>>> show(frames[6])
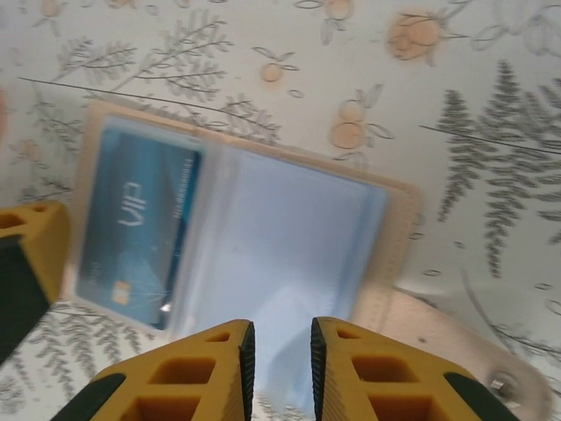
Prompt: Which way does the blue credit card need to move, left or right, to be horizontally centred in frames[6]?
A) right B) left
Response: A

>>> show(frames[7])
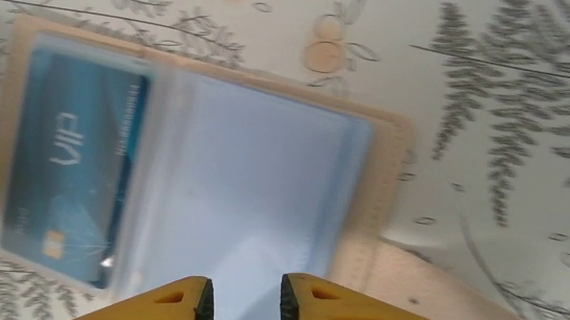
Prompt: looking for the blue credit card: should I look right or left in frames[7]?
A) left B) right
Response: A

